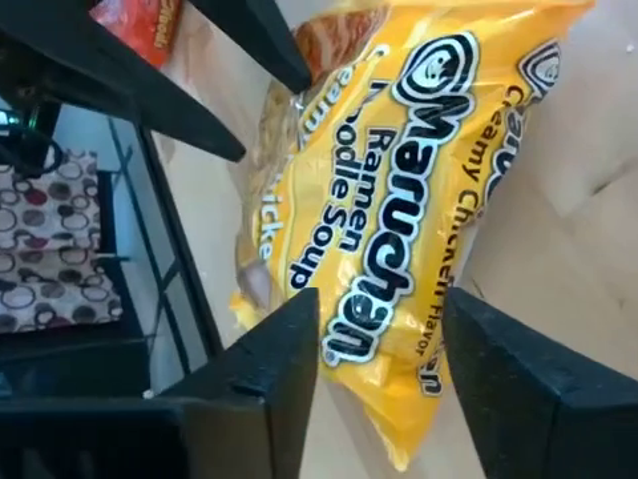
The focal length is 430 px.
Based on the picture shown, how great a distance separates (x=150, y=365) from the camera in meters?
2.300

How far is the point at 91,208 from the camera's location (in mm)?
2508

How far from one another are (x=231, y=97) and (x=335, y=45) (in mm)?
115

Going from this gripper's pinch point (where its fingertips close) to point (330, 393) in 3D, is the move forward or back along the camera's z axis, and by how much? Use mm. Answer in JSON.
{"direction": "forward", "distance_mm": 81}

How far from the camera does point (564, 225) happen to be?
4.68 inches

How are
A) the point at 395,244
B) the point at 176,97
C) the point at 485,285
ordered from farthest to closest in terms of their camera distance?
the point at 176,97 → the point at 485,285 → the point at 395,244

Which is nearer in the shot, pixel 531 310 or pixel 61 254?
pixel 531 310

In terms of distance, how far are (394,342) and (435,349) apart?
11 millimetres

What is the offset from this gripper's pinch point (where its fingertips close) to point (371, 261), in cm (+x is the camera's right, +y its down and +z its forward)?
(-0.4, -1.2, 0.3)

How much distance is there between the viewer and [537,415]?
0.061 meters

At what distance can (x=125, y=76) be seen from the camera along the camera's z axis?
0.478ft

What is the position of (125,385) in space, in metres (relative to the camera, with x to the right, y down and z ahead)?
(-0.942, 0.712, 2.165)

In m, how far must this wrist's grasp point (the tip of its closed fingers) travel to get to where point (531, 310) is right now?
0.050

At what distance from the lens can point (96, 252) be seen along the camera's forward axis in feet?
8.025

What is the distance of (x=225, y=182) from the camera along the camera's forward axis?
0.820 feet

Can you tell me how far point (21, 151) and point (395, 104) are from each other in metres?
0.576

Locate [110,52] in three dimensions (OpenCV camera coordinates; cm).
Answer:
(-6.5, -5.9, 13.8)

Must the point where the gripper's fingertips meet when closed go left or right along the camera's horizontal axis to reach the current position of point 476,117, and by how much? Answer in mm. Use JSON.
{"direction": "right", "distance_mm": 19}

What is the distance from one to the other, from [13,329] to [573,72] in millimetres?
2342

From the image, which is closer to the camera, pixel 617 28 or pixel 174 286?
pixel 617 28

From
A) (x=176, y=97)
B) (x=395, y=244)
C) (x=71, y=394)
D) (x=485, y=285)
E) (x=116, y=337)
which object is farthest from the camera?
(x=116, y=337)

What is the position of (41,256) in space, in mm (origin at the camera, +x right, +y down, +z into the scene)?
(-1397, 84, 2256)

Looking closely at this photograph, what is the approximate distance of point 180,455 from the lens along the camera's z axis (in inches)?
1.44

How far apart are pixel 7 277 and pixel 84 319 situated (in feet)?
1.264

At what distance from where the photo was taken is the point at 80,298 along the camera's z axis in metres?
2.215

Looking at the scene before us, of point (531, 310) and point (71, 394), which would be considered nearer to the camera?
point (531, 310)

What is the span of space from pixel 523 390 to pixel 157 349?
249.2 cm
